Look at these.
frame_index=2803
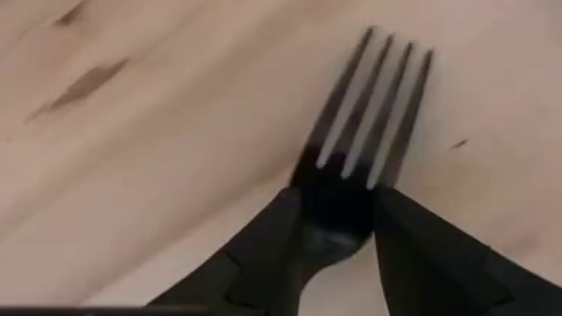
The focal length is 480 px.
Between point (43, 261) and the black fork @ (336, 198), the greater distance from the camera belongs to point (43, 261).
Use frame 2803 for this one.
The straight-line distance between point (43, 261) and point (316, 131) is 3.7 inches.
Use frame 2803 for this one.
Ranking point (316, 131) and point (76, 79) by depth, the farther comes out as point (76, 79).
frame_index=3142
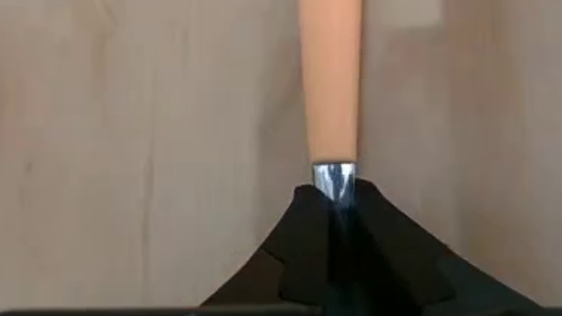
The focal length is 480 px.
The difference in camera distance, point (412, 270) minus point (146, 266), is -1.0 inches.
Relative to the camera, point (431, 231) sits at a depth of 3.4 inches.
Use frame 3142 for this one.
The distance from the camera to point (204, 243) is 3.7 inches.
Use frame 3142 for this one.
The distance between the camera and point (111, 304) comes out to 3.8 inches.
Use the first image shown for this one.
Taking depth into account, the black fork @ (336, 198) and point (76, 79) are 3.3 inches apart.
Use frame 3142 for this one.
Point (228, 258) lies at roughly 3.6 inches from the camera.
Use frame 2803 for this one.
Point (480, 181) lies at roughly 5.0 inches from the camera.
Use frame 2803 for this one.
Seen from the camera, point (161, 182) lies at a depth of 5.6 inches.
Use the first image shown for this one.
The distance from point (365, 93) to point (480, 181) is 1.6 inches.
